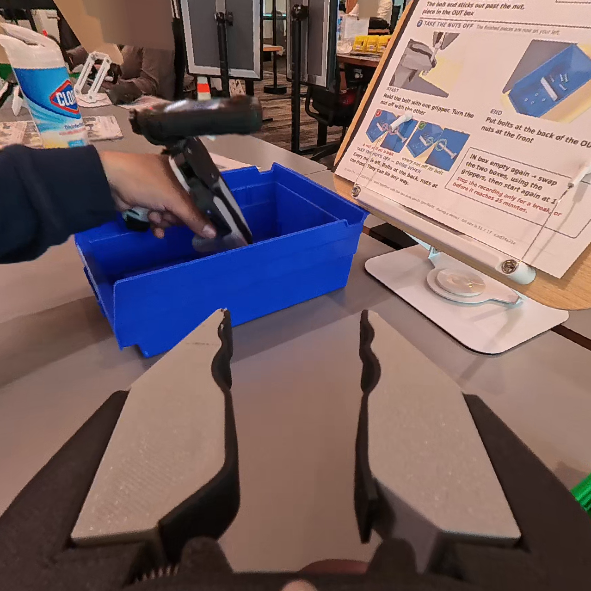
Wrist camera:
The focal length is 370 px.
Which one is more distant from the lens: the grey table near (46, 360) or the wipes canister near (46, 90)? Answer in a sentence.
Of the grey table near (46, 360) and the wipes canister near (46, 90), the one with the larger depth is the wipes canister.
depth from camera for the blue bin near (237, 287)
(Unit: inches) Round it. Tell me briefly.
The blue bin near (237, 287) sits 15 in from the camera.
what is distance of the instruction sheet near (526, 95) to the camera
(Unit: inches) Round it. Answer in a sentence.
From the lens, the instruction sheet near (526, 95) is about 14 in away.
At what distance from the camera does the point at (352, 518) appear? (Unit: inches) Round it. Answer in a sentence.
In this image, the depth of the point at (352, 518) is roughly 10 in.
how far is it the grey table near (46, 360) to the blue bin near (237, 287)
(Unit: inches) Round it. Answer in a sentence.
The real-world distance between the grey table near (46, 360) and the blue bin near (237, 287) is approximately 8 in.
